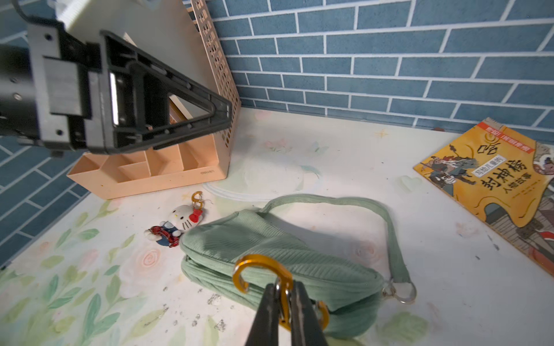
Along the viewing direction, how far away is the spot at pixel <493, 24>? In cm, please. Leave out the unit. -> 30.2
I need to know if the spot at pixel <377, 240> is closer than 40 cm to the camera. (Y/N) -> Y.
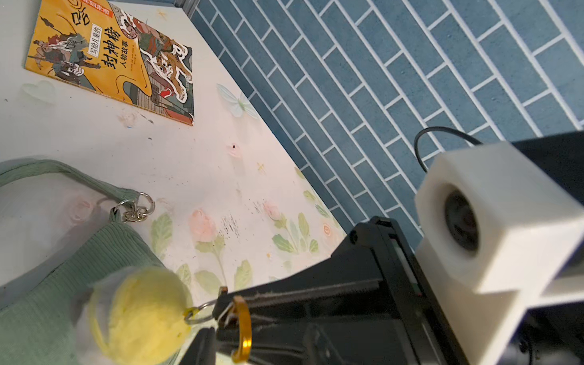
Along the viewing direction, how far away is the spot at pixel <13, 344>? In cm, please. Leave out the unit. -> 19.3
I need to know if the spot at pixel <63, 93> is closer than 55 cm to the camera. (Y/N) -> Y.
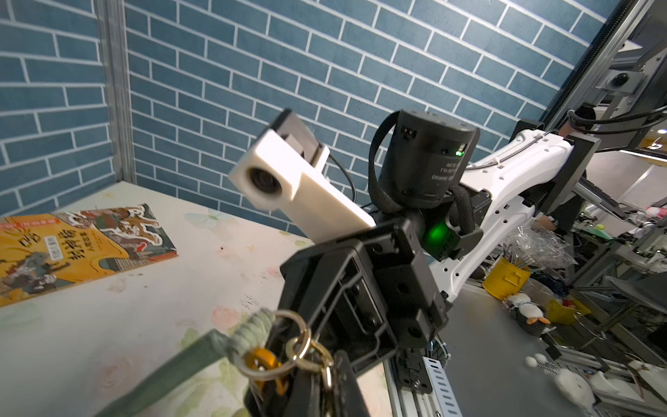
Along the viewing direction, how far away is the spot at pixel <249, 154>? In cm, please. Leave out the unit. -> 11.1
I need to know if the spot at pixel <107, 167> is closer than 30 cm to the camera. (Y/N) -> N.
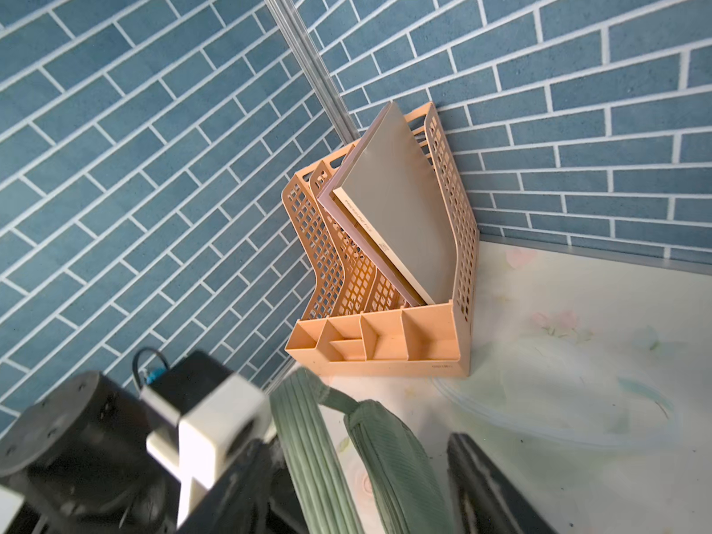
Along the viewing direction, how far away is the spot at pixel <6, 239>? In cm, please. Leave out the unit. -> 44.1
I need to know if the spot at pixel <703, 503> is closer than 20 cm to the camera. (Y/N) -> N.
